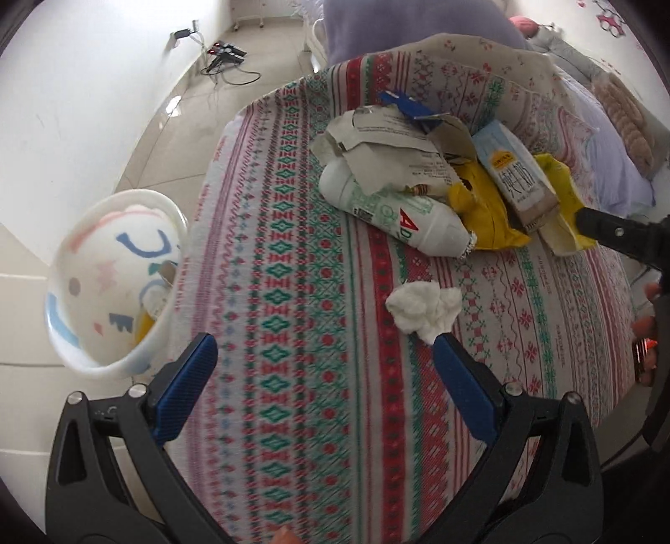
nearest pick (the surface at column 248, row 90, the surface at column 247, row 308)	surface at column 247, row 308
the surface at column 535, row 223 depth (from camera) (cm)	18.2
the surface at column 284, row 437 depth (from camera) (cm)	11.9
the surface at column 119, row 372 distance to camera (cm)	13.1
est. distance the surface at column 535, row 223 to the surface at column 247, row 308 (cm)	25.7
